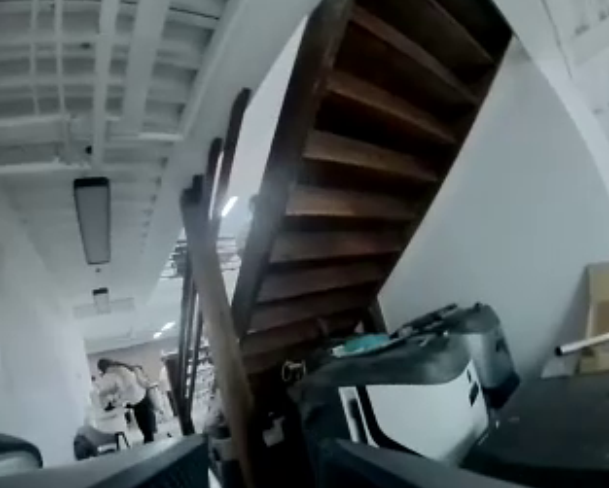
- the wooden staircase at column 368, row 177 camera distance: 64in
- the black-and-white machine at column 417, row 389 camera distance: 32in
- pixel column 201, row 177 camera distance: 74in
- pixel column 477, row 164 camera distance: 71in
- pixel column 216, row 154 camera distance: 64in
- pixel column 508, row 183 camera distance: 66in
